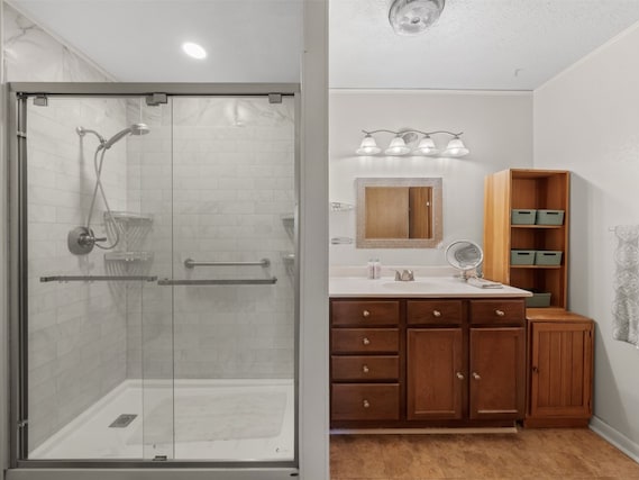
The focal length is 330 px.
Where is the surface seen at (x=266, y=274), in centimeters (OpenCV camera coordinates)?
(-28, 18, 174)

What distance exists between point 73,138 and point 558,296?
3.21 meters

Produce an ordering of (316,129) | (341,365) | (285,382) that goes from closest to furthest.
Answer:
(316,129) → (285,382) → (341,365)

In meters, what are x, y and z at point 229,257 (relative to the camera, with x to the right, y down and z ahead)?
(-0.48, 0.10, 1.76)

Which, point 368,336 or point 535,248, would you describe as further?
point 535,248

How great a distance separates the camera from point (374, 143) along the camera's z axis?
2.55 metres

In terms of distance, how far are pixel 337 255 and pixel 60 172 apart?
180 cm

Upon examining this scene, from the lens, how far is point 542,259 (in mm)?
2363

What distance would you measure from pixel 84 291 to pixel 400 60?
2.34 meters

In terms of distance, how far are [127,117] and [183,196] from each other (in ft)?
1.53

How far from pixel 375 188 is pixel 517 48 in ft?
4.12

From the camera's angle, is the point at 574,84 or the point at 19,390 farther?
the point at 574,84

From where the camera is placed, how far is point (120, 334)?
1783 mm

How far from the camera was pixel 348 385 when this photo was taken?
201 centimetres

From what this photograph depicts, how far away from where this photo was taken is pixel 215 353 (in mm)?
1779

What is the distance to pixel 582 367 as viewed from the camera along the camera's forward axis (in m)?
2.08

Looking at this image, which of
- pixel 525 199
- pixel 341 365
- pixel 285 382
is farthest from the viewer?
pixel 525 199

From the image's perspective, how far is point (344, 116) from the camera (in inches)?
103

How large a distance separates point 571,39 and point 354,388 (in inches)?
98.2

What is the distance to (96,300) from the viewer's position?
1.76m

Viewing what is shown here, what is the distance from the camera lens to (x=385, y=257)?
2626mm

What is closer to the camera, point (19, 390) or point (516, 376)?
point (19, 390)

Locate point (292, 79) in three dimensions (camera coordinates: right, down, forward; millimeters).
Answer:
(-180, -1075, 2218)
